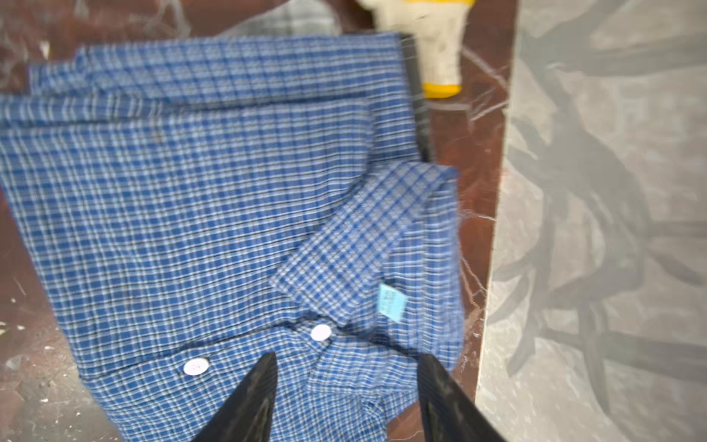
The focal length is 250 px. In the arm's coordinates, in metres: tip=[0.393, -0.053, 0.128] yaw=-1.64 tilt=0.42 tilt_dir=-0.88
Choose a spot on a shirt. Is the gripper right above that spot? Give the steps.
Shirt: pixel (219, 227)
Where the gripper would land: (316, 286)
Error right in the picture ≈ -0.056 m
Error up in the picture ≈ 0.037 m
Picture right, in the arm's axes = (cos(yaw), sin(yaw)) = (cos(-1.64), sin(-1.64)) = (-0.069, -0.998)
Picture up, in the arm's axes = (-sin(yaw), cos(yaw)) = (0.998, -0.069)
Move = error right * picture right + error up * picture up = -0.056 * (-0.069, -0.998) + 0.037 * (0.998, -0.069) = (0.041, 0.053) m
Goal = tip + move = (0.393, -0.053) + (0.041, 0.053) = (0.434, 0.000) m
Distance to move = sqrt(0.041^2 + 0.053^2) = 0.067 m
Lined up (within 0.02 m)? 0.067 >= 0.02, so no
